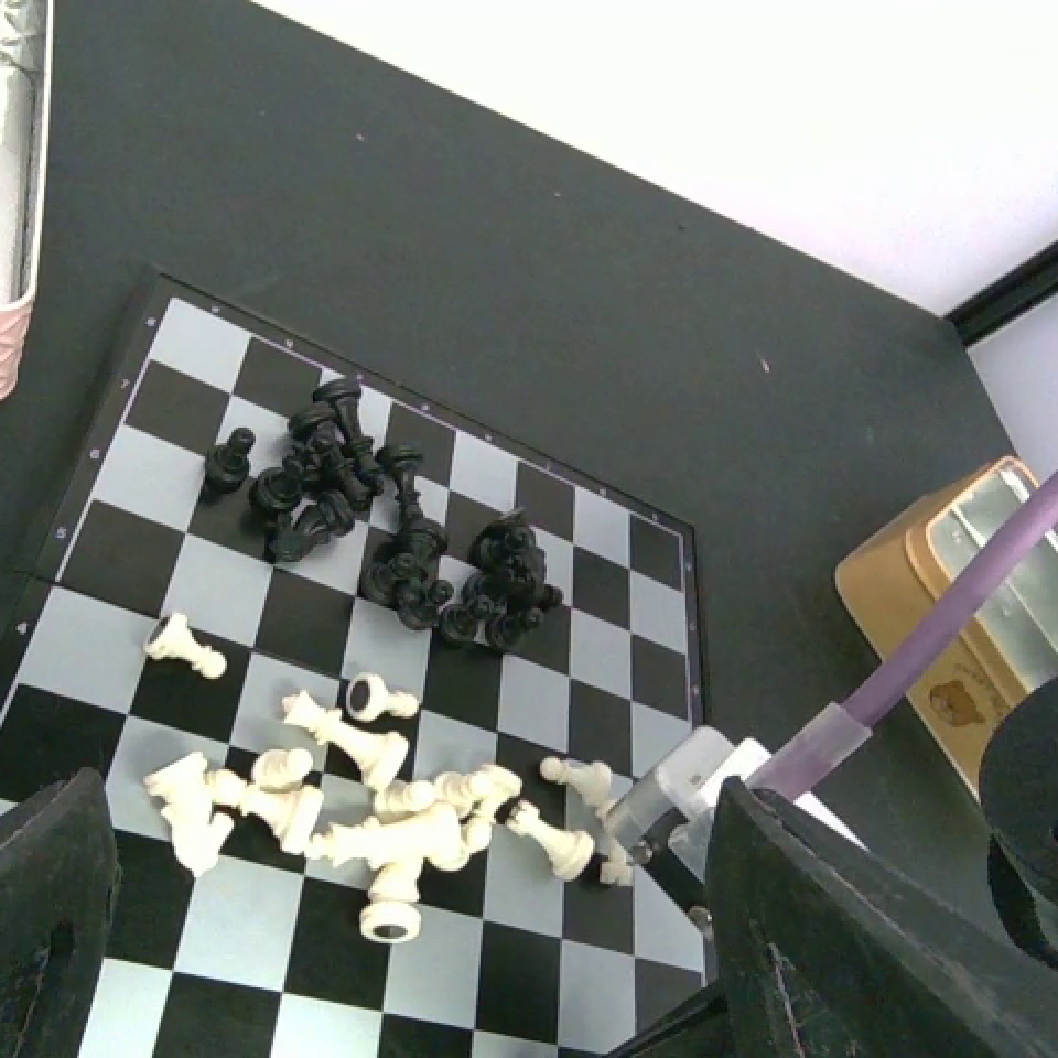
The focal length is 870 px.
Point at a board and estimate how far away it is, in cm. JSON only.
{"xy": [245, 959], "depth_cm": 23.7}
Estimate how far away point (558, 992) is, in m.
0.278
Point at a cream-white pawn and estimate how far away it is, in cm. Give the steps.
Location: (168, 644)
Edge pixels: (153, 630), (223, 656)
Size in pixels = sqrt((223 - 153)**2 + (656 - 630)**2) = 75 px
True size ~ 2.3 cm
Depth = focal length * true size / size in pixels = 870 * 2.3 / 75 = 26.7 cm
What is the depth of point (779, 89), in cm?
58.2
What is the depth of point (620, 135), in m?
0.603
